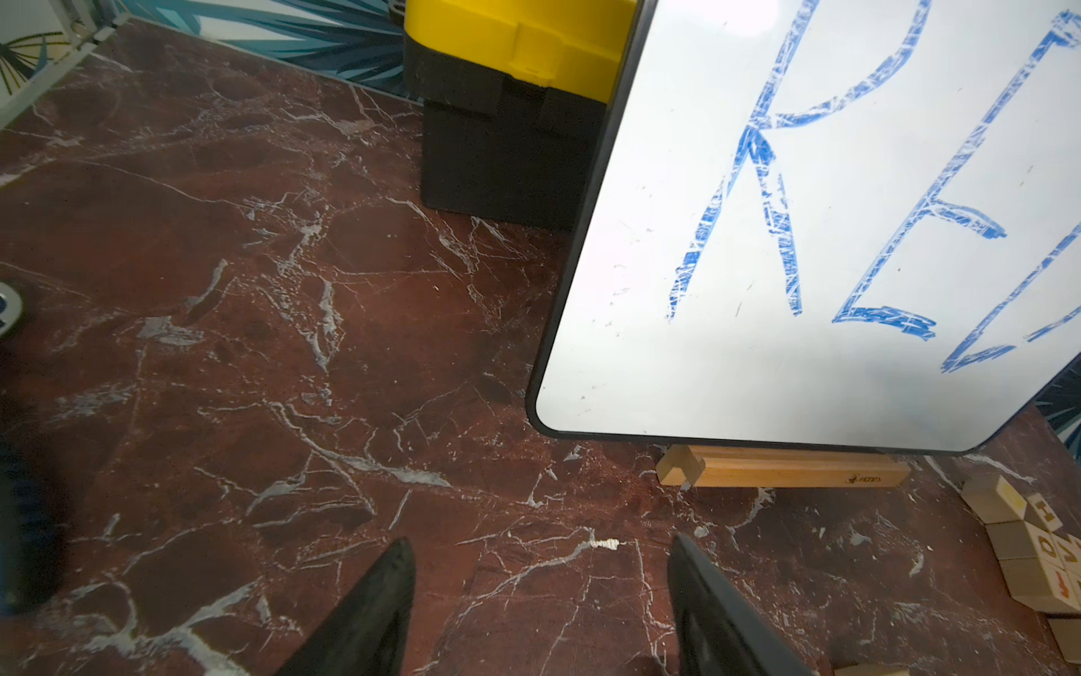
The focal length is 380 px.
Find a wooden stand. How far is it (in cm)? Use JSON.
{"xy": [783, 470], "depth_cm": 24.8}
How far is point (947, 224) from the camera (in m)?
0.20
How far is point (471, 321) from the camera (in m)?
0.30
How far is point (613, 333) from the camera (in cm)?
18.8
